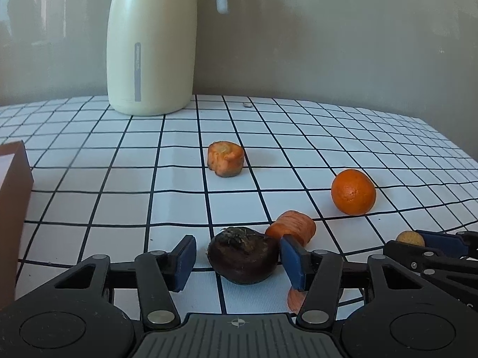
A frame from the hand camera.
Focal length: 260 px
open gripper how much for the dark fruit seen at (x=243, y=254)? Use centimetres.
I'd estimate 4.3 cm.
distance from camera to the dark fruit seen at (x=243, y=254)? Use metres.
Approximately 0.149 m.
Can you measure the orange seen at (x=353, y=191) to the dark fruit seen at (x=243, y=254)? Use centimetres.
It's about 11.5 cm.
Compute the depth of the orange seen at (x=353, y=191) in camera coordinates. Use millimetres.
Its depth is about 207 mm.
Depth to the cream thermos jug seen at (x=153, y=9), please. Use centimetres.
Maybe 26.8 cm.
